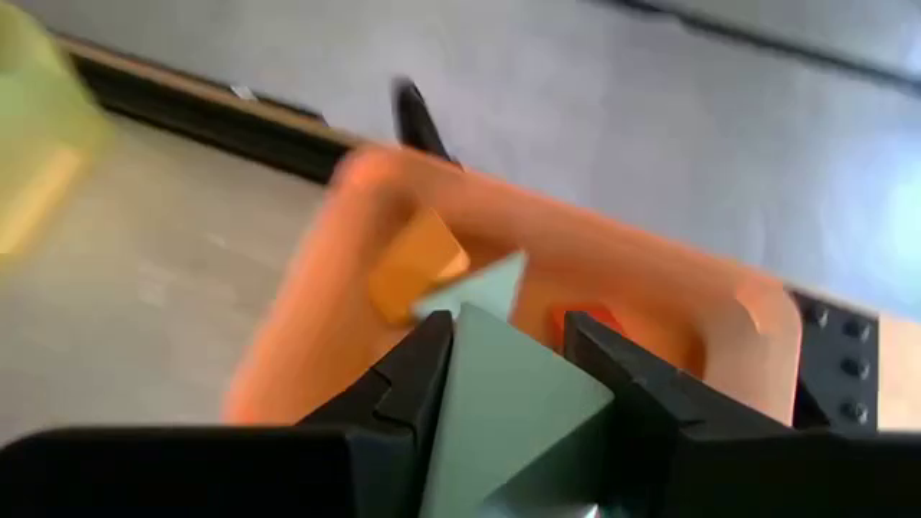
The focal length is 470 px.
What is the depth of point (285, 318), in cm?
17.6
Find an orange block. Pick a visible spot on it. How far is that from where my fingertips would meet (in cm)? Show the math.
Where the fingertips would meet: at (502, 337), depth ≈ 10.9 cm
Orange block: at (423, 259), depth ≈ 21.3 cm
Forward = object depth - fingertip depth = 21.3 - 10.9 = 10.4 cm
Right of the fingertips ≈ -2.6 cm
Down from the fingertips ≈ -1.8 cm
Distance = √(forward² + right² + down²) = √(10.4² + (-2.6)² + (-1.8)²) = 10.9 cm
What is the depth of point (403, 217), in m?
0.218
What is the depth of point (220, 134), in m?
0.259
